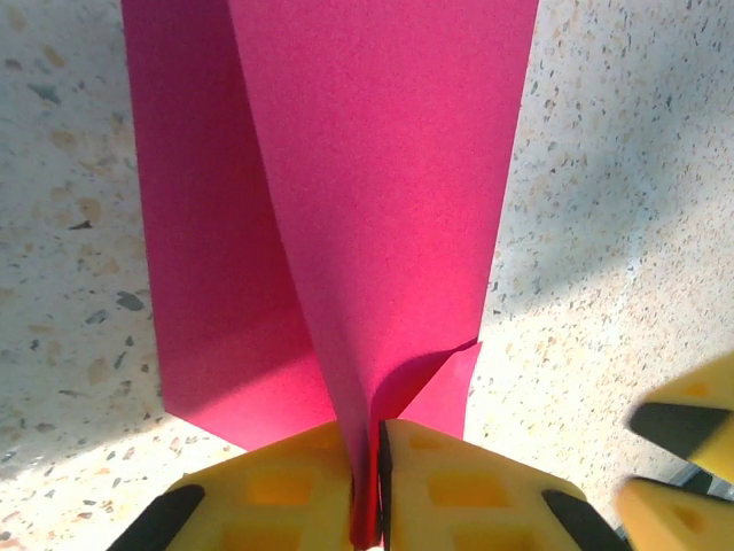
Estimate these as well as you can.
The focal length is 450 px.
> More than 10 cm between the camera and the spot at (123,71)?
1. Yes 2. No
2
> I want to know how far the spot at (350,162) is from the camera.
1. 22.0 cm 2. 33.0 cm 3. 14.6 cm 4. 9.7 cm
4
> The spot at (614,520) vs the spot at (330,16): is the first one farther from the camera?
1. No 2. Yes
2
> How far off is the spot at (330,16) from the spot at (350,162)?
1. 6.9 cm 2. 2.8 cm 3. 10.9 cm 4. 4.4 cm
2
> If I'm looking through this camera, how far away is the spot at (259,154)?
1. 58.9 cm 2. 31.0 cm 3. 16.3 cm 4. 8.6 cm
4
> Checking: how far is the spot at (30,155) from my camera right now?
1. 11.4 cm 2. 6.8 cm
2
> Let me check the distance from the spot at (30,155) to the spot at (614,520).
1. 37.8 cm 2. 67.3 cm
1
> Determine whether the spot at (209,49) is located at a distance greater than 5 cm from the camera.
1. Yes 2. No
1
